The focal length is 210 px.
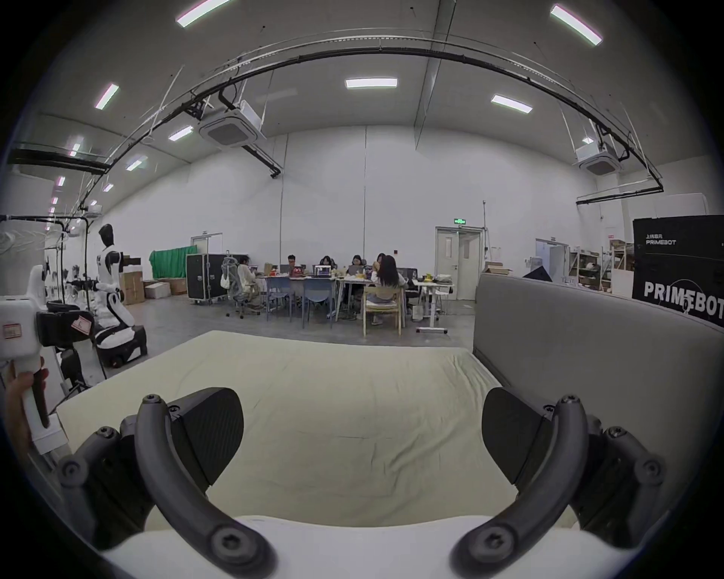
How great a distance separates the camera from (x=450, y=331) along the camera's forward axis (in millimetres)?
3291

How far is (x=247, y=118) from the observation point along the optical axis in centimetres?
233.6

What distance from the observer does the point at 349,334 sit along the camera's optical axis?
313.9 centimetres

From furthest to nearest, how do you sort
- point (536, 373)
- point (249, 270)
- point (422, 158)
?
point (422, 158) → point (249, 270) → point (536, 373)

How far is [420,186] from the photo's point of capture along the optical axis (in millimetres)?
5661

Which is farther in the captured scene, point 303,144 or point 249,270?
point 303,144

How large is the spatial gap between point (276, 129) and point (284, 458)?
7984mm

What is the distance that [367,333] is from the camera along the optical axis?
3.195 metres

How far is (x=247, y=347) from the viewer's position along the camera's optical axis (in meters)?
1.255

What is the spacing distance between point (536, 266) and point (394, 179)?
441.6 centimetres

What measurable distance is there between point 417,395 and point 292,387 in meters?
0.553

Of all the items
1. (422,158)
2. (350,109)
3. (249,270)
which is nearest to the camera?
(249,270)

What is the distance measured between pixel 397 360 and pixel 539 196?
8023 mm

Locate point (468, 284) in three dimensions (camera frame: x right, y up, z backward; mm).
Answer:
(3259, 170, -6056)

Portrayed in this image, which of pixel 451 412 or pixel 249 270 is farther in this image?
pixel 249 270

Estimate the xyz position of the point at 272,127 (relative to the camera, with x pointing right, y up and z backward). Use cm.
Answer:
(-289.4, 524.7, -523.0)

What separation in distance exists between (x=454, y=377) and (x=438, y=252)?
557.2 cm

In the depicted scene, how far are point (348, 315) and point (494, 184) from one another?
5.989 meters

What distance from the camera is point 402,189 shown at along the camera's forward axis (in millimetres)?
5717

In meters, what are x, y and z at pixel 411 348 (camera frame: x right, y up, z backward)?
(0.326, -0.385, -1.365)

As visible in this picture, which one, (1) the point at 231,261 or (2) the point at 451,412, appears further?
(1) the point at 231,261

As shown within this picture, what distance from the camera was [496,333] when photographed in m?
0.980

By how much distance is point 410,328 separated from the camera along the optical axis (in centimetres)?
351.4
